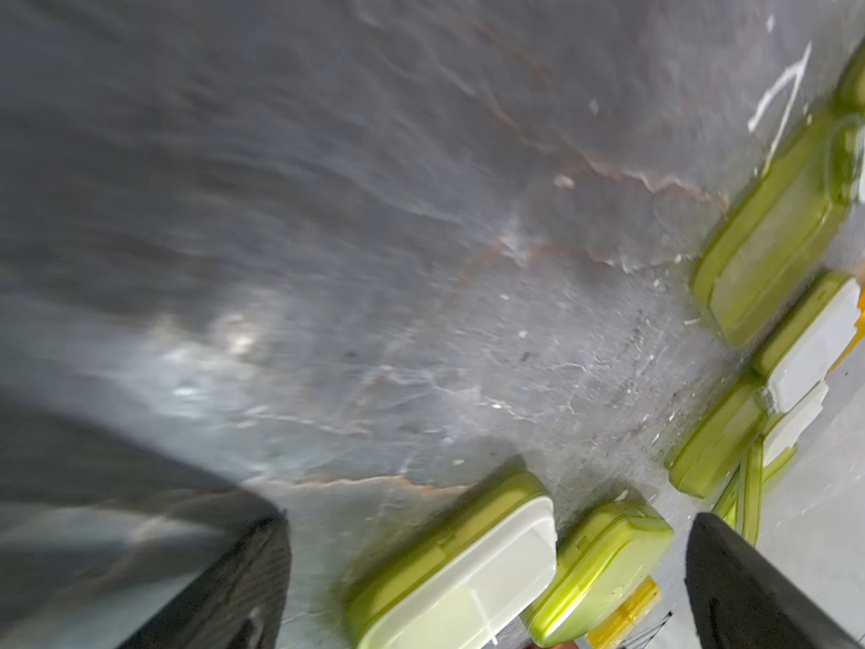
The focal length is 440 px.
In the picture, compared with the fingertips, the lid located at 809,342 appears higher.
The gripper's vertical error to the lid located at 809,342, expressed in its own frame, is 3 cm down.
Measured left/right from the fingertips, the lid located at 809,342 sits 16 cm right.
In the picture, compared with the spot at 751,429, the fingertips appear lower.
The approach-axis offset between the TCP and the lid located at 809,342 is 13 cm.
